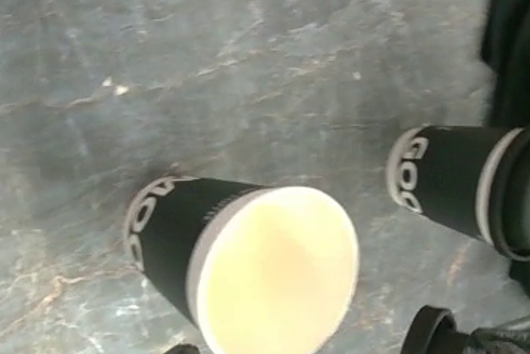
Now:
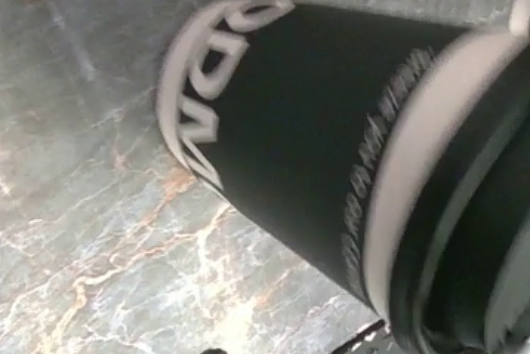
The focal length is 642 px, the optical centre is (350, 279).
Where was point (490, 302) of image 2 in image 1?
moved
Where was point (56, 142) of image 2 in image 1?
[58, 186]
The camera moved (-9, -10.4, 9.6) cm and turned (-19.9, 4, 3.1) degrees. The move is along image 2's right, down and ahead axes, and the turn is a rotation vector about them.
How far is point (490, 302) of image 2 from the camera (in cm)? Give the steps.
In image 1: it moved, so can't triangulate
Depth by eye ≈ 13.7 cm
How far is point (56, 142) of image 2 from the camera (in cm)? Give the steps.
In image 1: (58, 186)
Lens distortion: small
Without the rotation = (58, 186) rotated by (19.9, -4, -3.1) degrees = (-50, -52)
Parallax in y = -52 − 142 = -194 px
Pixels from centre = -52 − 279 = -331 px
Depth = (focal length × move down − pixels from centre × move ahead) ÷ parallax = (642 × (-10.4) − (-331) × 9.6) ÷ (-194) = (-6676.8 − (-3177.6)) ÷ (-194) = -3499.2 ÷ (-194) = 18.0 cm
